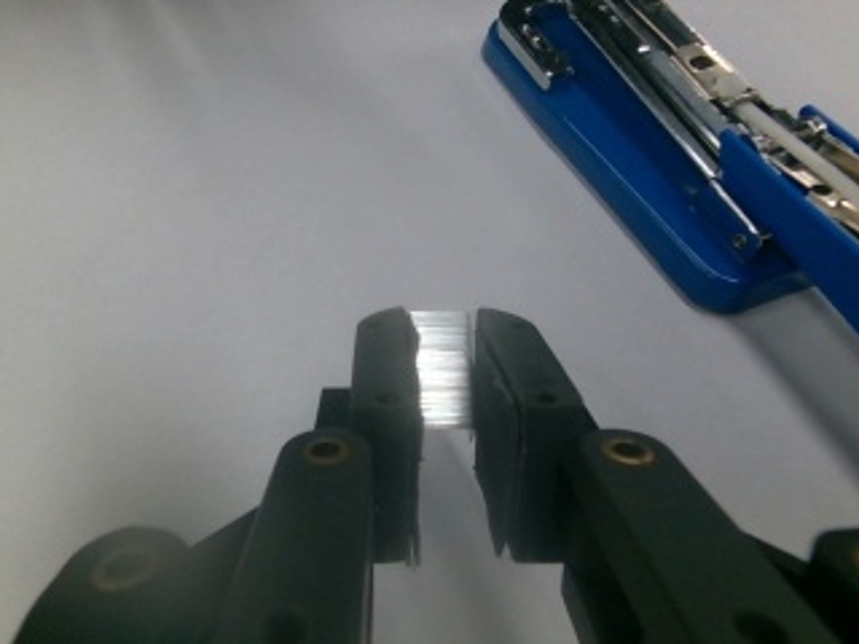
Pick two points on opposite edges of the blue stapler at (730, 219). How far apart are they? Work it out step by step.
Physical size: about 5.2 cm
Edges: (682, 291), (808, 108)
Apparent size = sqrt((808 - 682)^2 + (291 - 108)^2) = 222 px
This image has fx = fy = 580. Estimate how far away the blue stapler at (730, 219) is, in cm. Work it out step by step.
Distance = focal length * physical size / apparent size = 580 * 5.2 / 222 = 13.6 cm
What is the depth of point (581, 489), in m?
0.07
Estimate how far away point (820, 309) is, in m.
0.14
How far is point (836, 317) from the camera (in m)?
0.14
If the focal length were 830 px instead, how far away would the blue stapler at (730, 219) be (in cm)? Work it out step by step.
Distance = focal length * physical size / apparent size = 830 * 5.2 / 222 = 19.4 cm
